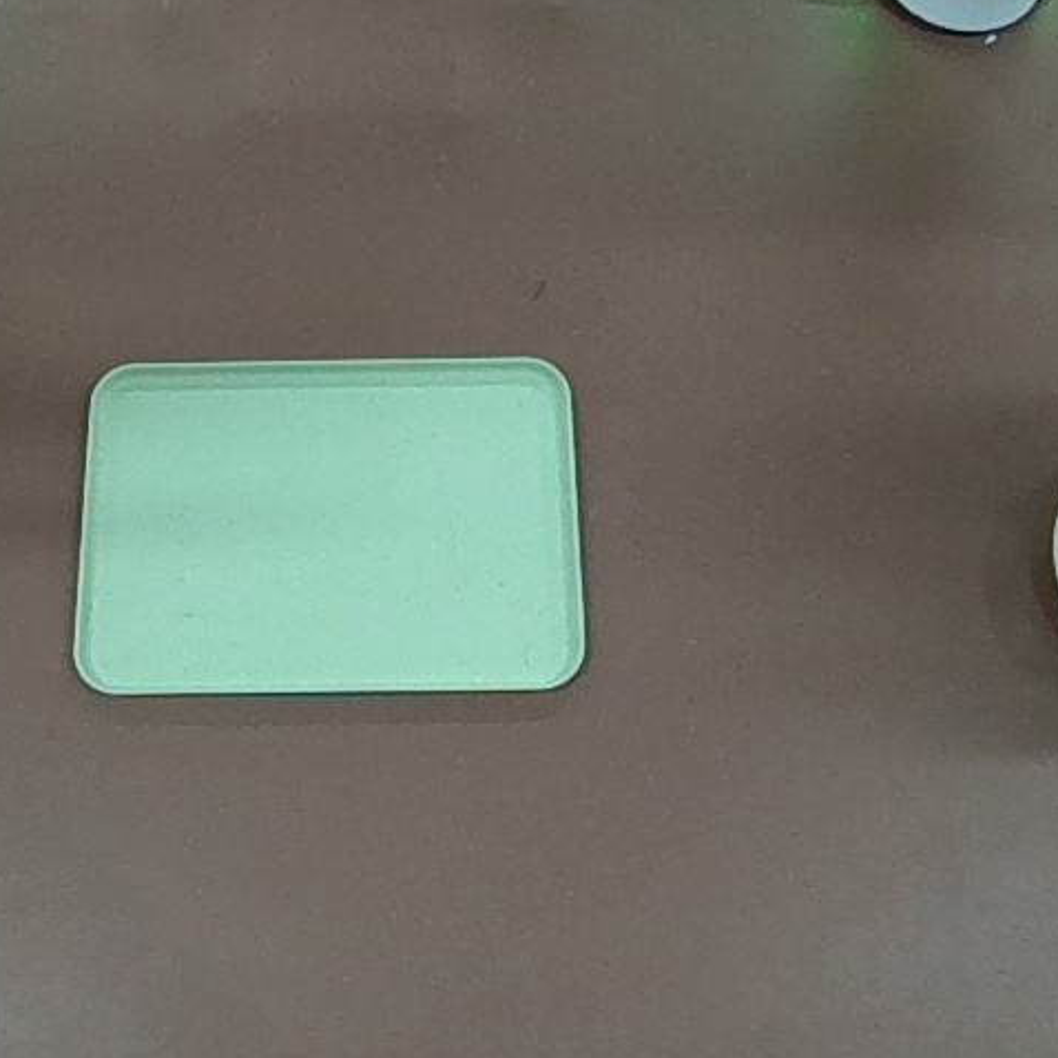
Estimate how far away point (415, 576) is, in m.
1.112
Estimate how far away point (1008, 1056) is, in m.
0.989
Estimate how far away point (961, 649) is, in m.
1.085
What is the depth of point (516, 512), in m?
1.134
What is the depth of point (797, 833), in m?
1.044
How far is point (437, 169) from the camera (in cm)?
124.3
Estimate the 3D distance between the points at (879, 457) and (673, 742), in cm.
28.4
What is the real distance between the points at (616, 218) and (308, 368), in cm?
29.3
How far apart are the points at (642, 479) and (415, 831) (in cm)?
32.6
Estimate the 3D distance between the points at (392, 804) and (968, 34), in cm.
83.6
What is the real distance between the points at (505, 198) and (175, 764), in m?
0.542
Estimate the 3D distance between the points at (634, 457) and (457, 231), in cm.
24.7
